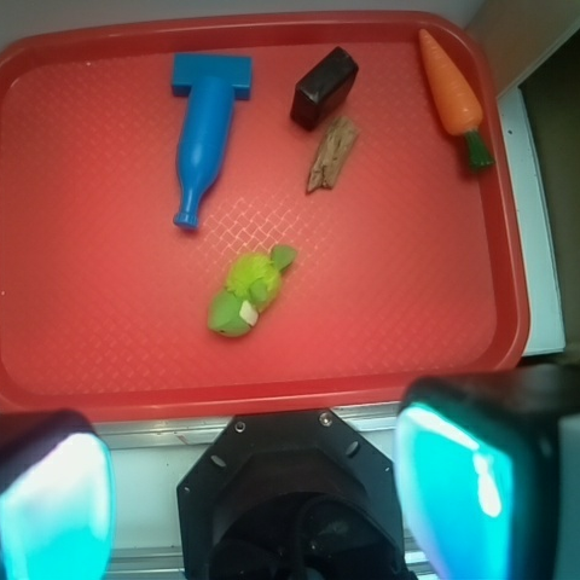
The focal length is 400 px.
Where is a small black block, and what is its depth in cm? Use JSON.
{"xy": [325, 88], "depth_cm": 26.5}
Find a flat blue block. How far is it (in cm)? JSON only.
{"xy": [212, 73], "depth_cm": 29.4}
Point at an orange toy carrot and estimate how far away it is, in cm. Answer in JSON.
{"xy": [453, 79], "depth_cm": 29.0}
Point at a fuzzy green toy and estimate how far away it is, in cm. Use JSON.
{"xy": [245, 291], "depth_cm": 26.2}
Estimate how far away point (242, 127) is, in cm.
30.2
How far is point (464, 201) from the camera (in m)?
0.302
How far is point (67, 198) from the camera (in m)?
0.296
